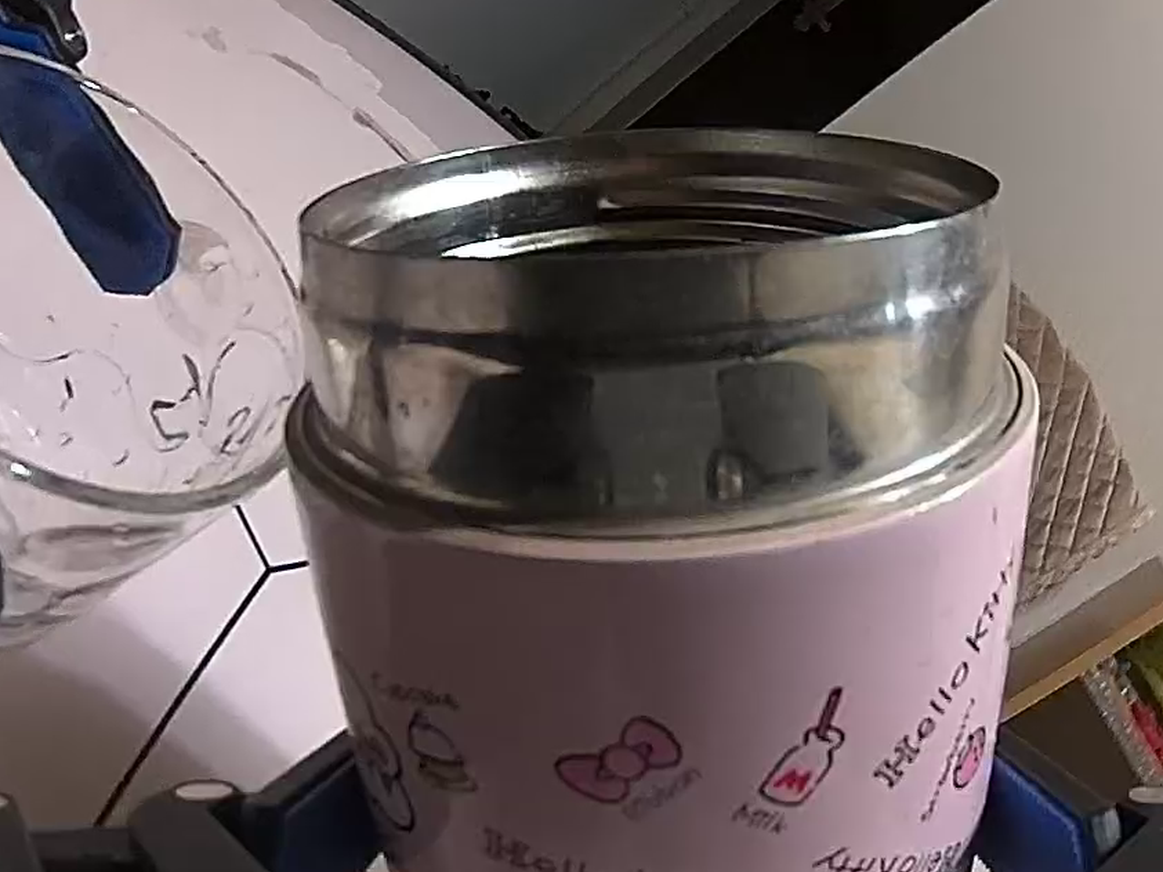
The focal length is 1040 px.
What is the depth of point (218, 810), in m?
0.09
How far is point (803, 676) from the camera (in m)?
0.08
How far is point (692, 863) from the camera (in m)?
0.08
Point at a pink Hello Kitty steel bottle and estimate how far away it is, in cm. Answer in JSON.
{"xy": [662, 434], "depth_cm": 6.9}
